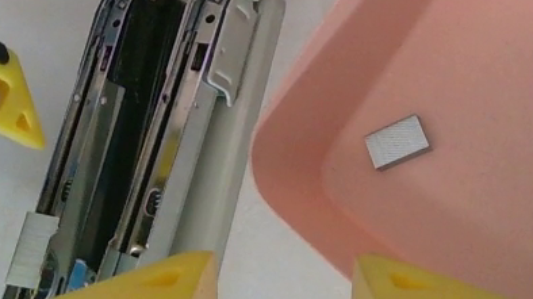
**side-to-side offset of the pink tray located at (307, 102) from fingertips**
Right: 0.3 inches.

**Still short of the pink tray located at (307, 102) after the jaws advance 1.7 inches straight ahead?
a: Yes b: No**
a

